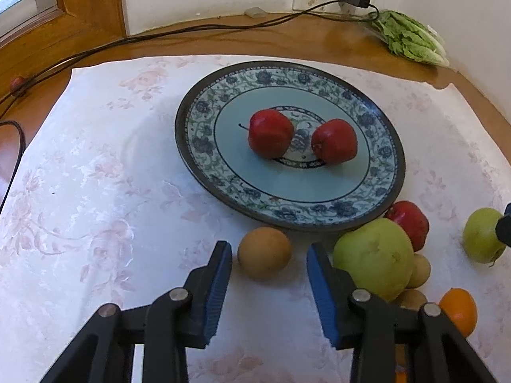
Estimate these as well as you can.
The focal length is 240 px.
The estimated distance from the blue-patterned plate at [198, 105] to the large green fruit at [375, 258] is 0.158 m.
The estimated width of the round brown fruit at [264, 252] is 0.028 m.
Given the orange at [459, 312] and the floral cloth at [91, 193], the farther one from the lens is the floral cloth.
